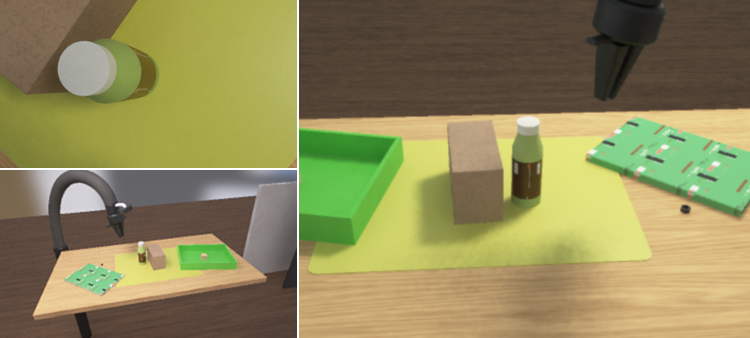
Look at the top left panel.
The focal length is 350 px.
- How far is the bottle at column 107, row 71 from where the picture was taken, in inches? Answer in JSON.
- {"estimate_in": 7.4}
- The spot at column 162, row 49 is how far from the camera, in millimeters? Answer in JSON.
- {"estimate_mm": 308}
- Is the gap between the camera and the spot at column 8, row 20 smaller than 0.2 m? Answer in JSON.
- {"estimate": false}
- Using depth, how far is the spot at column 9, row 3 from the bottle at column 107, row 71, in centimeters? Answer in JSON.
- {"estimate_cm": 10.8}
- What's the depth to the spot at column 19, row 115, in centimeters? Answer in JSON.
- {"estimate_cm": 33.5}
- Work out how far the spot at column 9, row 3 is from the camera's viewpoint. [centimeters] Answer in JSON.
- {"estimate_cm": 24.5}
